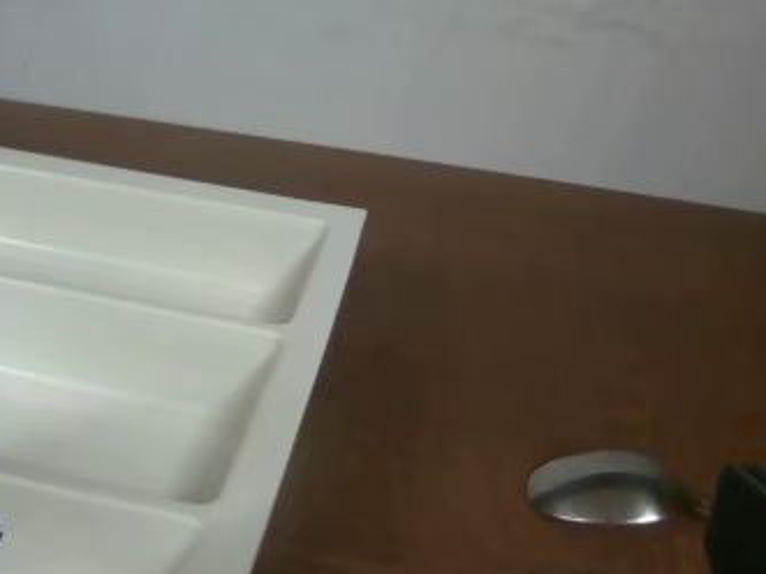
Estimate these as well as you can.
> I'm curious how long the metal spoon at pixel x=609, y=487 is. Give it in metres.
~0.072 m
